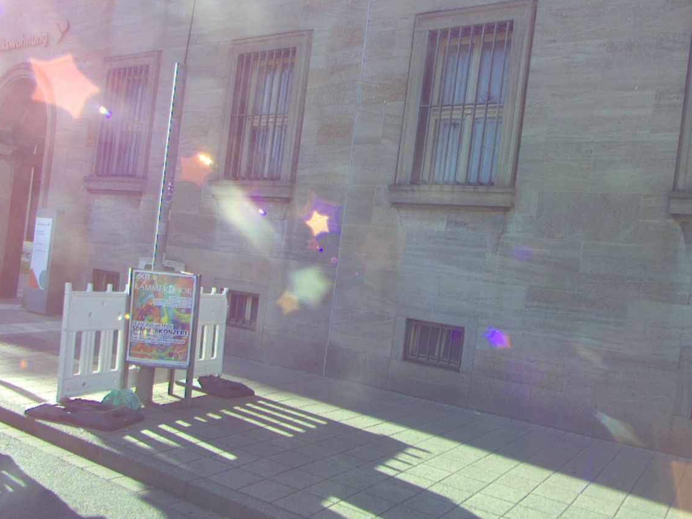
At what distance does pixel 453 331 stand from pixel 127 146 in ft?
24.6

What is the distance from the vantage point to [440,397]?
24.0 ft

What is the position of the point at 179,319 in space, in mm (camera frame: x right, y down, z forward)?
(-1590, 559, 5889)

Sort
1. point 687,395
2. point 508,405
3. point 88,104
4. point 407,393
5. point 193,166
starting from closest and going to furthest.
1. point 687,395
2. point 508,405
3. point 407,393
4. point 193,166
5. point 88,104

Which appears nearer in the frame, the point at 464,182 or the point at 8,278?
the point at 464,182

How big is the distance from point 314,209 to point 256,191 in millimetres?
1065

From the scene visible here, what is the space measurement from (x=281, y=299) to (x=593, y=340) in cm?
444

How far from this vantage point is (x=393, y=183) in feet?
26.4

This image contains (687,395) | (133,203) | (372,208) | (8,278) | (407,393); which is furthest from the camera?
(8,278)

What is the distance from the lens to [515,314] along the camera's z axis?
22.7ft

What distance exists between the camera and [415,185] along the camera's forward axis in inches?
313

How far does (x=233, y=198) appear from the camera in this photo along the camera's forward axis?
956cm

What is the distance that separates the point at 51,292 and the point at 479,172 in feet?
28.0

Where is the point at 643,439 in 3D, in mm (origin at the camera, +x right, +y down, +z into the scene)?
(3073, 1783, 5994)

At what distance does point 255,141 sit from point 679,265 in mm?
6336

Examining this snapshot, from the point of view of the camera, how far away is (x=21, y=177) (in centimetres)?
1508

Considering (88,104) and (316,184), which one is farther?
(88,104)

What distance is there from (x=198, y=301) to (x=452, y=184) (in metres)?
3.53

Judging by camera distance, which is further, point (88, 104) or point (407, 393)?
point (88, 104)

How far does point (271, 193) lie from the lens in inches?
358

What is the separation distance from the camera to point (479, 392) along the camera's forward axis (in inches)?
277

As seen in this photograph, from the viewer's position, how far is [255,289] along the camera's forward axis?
362 inches

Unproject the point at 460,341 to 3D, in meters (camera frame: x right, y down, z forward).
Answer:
(1.44, 1.00, 7.54)
